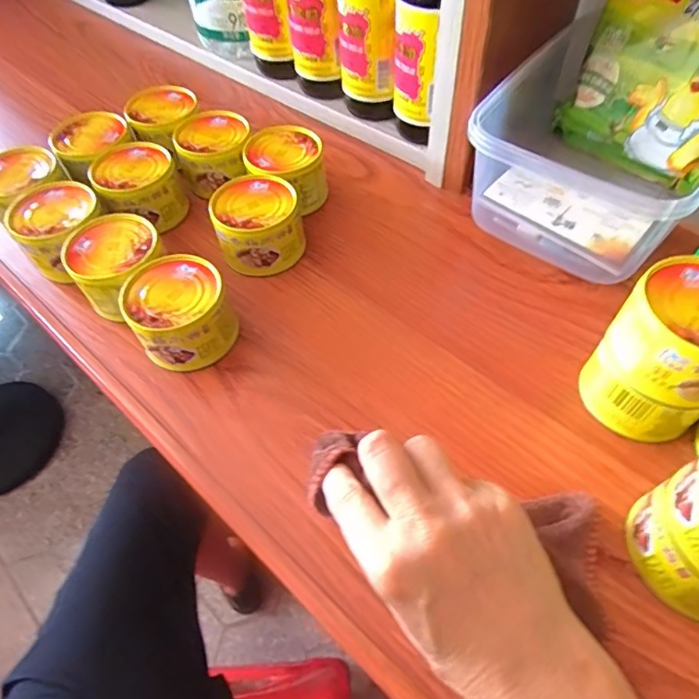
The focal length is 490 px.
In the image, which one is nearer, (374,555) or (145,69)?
(374,555)

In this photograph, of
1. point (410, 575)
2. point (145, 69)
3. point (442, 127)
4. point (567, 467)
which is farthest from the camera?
point (145, 69)

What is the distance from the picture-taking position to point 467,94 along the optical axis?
39.6 cm

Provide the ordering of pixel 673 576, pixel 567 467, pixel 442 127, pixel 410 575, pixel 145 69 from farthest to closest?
pixel 145 69 → pixel 442 127 → pixel 567 467 → pixel 673 576 → pixel 410 575

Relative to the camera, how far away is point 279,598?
1.016 m

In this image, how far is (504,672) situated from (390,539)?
0.222 ft

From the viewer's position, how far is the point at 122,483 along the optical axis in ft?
2.114

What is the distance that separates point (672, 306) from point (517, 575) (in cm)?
16.9

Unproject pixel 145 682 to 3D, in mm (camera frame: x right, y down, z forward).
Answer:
(-257, 420, 619)

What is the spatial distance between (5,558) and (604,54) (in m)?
1.503

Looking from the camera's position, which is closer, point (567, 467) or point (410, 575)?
point (410, 575)

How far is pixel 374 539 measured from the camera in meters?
0.213

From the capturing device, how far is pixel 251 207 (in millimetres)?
399

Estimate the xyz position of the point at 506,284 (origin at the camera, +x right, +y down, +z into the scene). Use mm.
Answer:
(130, -54, 409)

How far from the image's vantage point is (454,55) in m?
0.381

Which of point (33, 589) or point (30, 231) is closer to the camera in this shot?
point (30, 231)

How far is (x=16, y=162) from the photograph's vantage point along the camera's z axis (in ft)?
1.534

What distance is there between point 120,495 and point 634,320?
61.3 centimetres

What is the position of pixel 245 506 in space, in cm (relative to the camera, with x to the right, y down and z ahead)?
(-6.7, 10.1, 31.8)

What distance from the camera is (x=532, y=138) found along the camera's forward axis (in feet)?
1.563

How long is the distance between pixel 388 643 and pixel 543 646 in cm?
9.7

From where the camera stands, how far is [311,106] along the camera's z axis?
0.554m

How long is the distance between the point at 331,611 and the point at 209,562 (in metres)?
0.795
